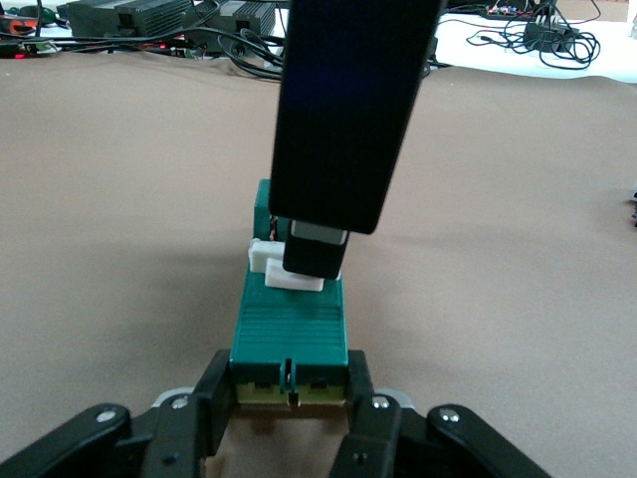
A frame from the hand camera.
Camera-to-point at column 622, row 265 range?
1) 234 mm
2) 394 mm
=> 1)
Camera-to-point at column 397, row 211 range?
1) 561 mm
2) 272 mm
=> 2)
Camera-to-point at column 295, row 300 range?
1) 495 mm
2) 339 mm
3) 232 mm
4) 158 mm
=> 4)
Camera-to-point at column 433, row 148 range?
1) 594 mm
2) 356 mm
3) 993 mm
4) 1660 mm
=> 2)
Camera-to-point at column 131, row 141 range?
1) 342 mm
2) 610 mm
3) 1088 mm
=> 1)
